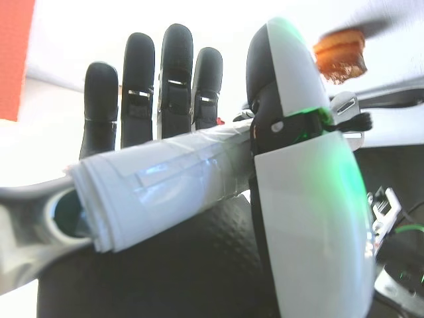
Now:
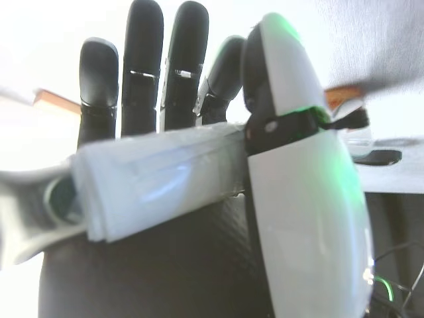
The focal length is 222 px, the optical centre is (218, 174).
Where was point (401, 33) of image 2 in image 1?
out of view
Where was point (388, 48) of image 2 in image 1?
out of view
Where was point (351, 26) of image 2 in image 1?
out of view
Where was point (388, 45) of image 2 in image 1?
out of view
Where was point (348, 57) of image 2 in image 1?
out of view
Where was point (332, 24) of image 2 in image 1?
out of view
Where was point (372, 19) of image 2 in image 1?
out of view
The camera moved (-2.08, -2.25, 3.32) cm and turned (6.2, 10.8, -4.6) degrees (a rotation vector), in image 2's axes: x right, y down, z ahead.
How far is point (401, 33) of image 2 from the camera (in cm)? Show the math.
Match in image 1: out of view, so can't triangulate
Estimated depth ≈ 12.5 cm
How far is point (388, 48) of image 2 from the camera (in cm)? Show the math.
Match in image 1: out of view, so can't triangulate
Estimated depth ≈ 13.6 cm
